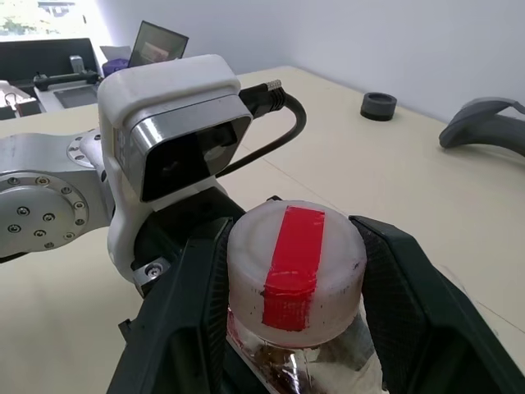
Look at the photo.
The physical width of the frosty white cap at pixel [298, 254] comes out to 3 centimeters.
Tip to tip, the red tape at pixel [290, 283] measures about 3 centimeters.
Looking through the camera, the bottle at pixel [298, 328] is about 8 centimeters away.
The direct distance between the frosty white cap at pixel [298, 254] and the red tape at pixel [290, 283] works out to 1 centimeter.
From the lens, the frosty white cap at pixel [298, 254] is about 8 centimeters away.
